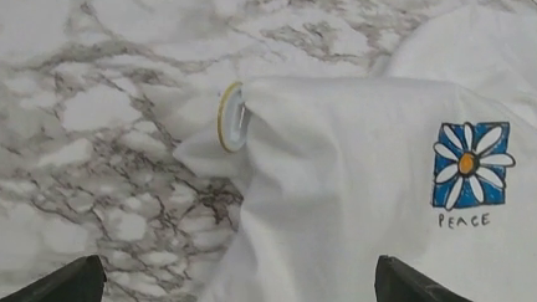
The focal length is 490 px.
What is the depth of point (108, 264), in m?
0.340
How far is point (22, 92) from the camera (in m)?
0.368
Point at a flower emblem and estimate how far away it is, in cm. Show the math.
Location: (471, 155)
Edges: (474, 124), (474, 206)
Apparent size = 206 - 124 = 82 px
Real size ≈ 6.9 cm
Distance = focal length × real size / apparent size = 490 × 6.9 / 82 = 41.2 cm
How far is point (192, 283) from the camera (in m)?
0.347
